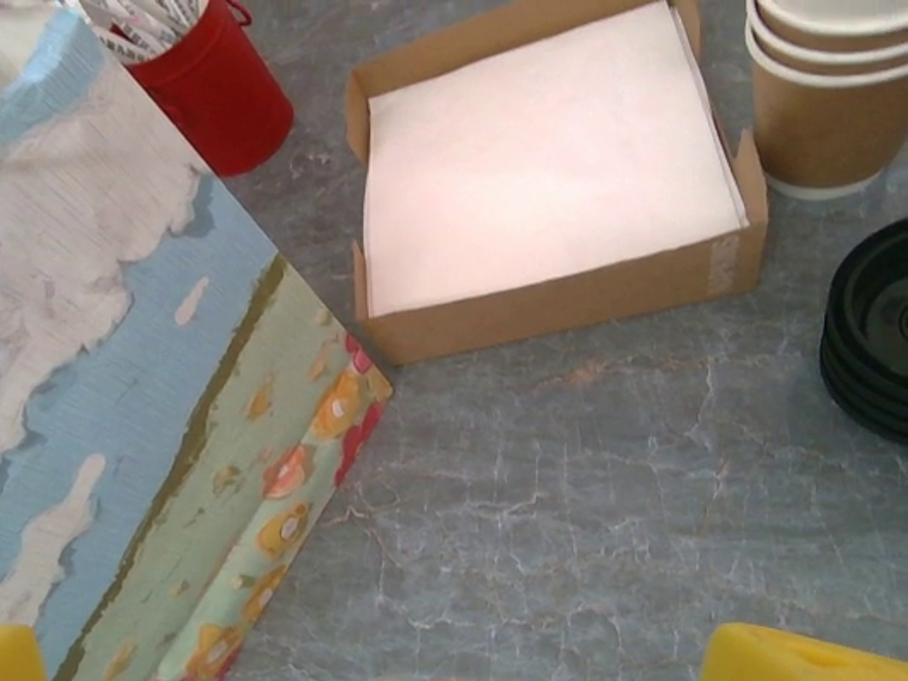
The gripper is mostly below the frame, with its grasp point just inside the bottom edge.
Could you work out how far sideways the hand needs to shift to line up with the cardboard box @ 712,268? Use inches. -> About 6.7 inches to the right.
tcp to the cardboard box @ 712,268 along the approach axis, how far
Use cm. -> Approximately 25.5 centimeters.
